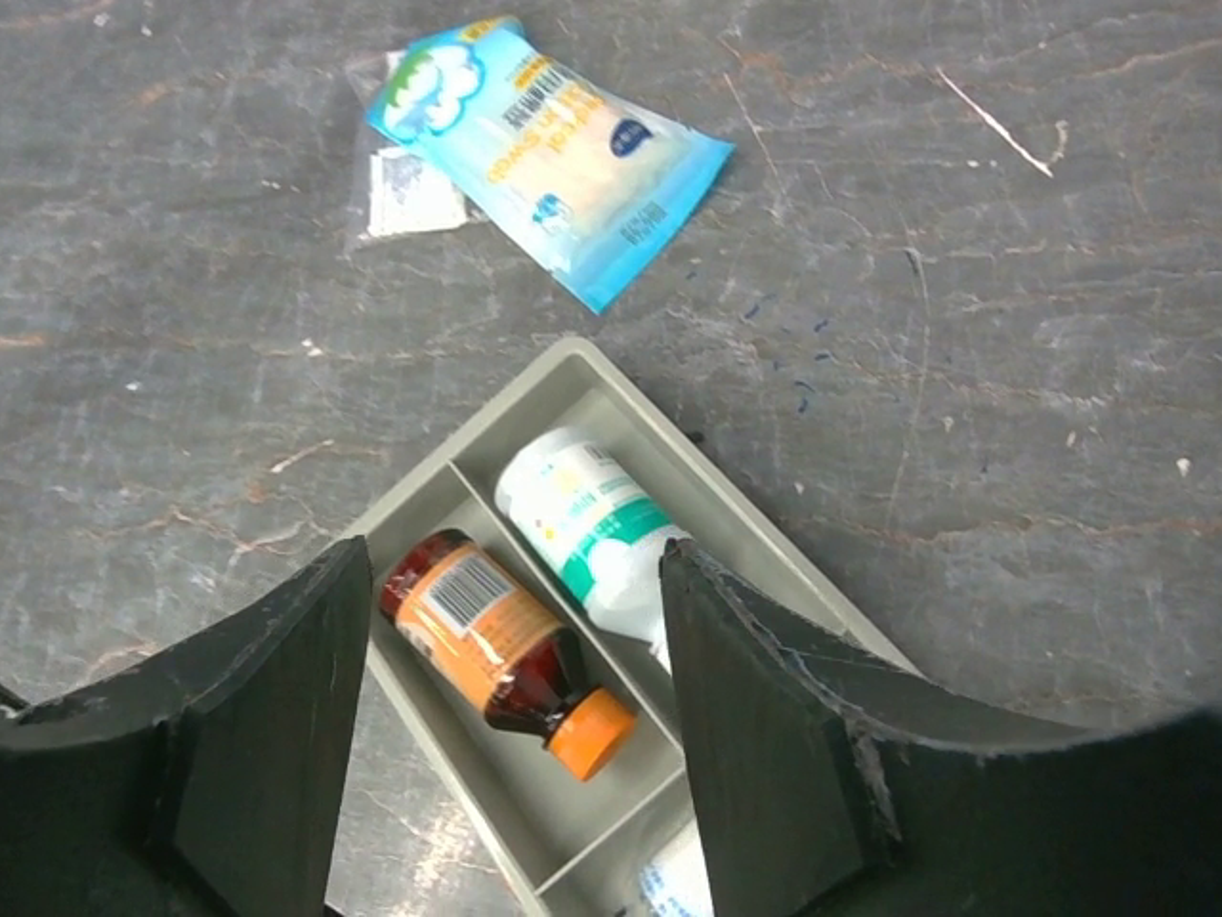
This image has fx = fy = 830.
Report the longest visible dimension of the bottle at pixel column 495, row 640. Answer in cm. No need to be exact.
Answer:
About 10 cm
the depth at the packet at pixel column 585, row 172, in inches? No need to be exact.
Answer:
About 15 in
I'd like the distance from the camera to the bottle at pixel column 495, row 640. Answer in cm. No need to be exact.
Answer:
About 28 cm
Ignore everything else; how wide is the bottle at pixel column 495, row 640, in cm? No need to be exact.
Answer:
About 4 cm
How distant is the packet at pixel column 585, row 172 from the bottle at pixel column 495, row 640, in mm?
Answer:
About 212 mm
